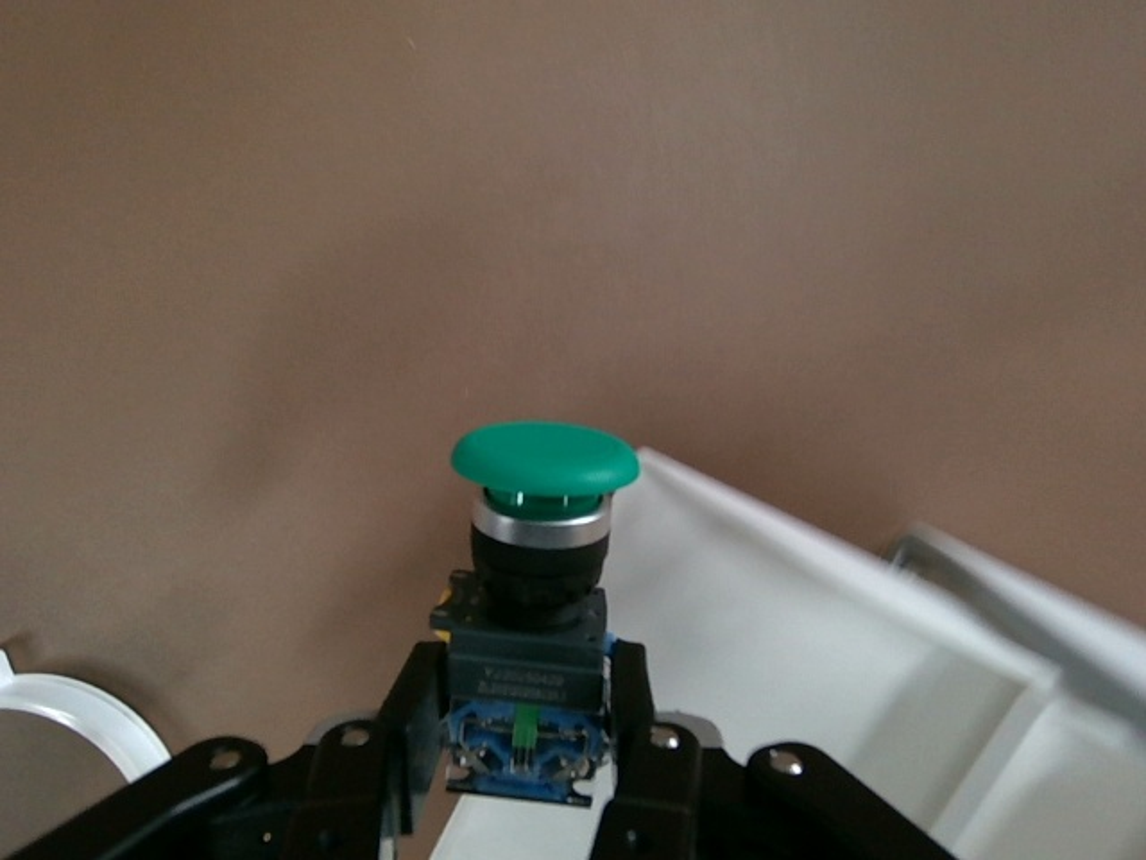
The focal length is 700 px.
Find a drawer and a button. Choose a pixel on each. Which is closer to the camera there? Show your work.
Drawer: at (806, 611), depth ≈ 30.8 cm
Button: at (541, 457), depth ≈ 14.5 cm
Compare the depths: 14.5 < 30.8
Answer: button
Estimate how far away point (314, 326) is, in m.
0.349
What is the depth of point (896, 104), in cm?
30.9
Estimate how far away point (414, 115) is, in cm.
32.7
